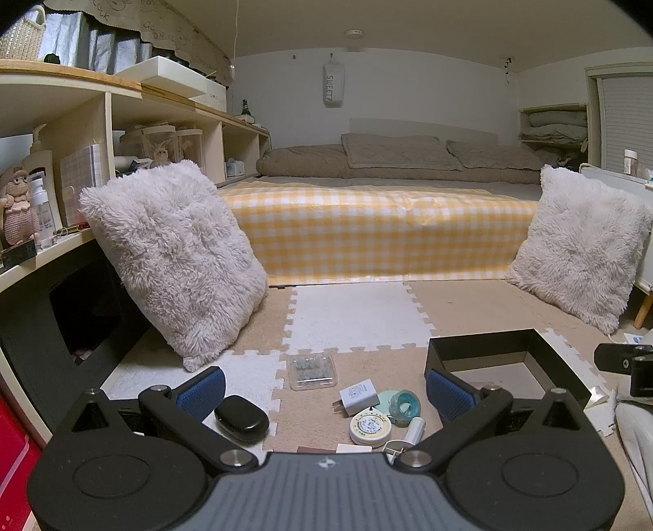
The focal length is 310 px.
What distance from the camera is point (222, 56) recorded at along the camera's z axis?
1.49 m

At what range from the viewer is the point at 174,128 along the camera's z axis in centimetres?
73.7

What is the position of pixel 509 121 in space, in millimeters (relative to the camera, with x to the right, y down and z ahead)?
(1472, -1411, 1802)

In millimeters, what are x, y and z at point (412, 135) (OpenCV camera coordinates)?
(621, -1160, 1904)

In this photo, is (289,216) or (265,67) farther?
(265,67)

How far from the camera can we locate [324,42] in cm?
153.6

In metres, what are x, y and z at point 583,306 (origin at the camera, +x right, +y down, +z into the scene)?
(0.618, 0.020, 0.537)

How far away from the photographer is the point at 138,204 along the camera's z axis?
1.323 feet

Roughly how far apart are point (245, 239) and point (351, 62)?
1858mm

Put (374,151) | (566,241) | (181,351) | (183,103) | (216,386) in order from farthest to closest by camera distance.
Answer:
1. (374,151)
2. (183,103)
3. (566,241)
4. (181,351)
5. (216,386)

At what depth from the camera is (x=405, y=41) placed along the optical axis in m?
1.49

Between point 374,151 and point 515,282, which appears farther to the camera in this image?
point 374,151

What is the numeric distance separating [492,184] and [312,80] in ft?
4.61

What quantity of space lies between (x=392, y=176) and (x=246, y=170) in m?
0.86

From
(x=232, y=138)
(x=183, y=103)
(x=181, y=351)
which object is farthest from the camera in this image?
(x=232, y=138)

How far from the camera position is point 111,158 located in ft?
1.36

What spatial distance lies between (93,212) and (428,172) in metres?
1.77

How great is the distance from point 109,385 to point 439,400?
54.6 centimetres

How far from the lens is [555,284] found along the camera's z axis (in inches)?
23.64

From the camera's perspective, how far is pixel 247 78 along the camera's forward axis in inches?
66.74

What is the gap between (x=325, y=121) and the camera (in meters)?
1.86

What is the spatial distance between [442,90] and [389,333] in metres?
2.11

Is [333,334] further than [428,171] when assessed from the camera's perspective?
No
